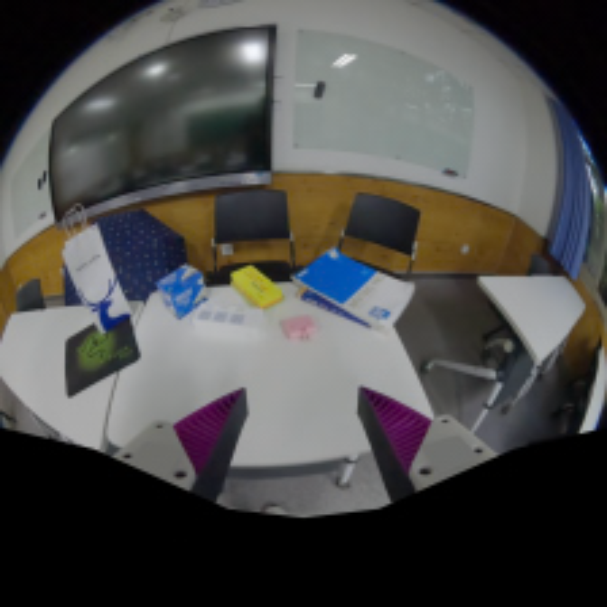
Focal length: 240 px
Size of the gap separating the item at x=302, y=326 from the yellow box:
6.9 cm
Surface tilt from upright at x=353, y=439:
90°
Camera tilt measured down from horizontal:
42°
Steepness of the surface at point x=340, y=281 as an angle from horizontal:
4°
